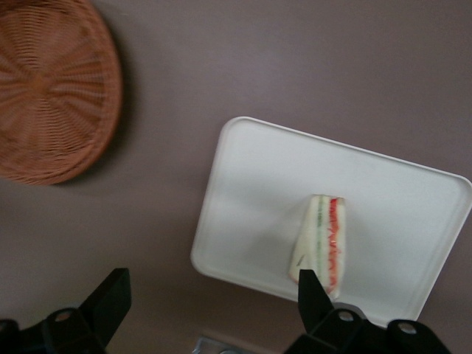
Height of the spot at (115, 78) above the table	5.9 centimeters
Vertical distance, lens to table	43.3 centimeters
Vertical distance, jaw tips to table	28.6 centimeters
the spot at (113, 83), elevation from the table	6.1 centimeters
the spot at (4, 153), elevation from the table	3.2 centimeters
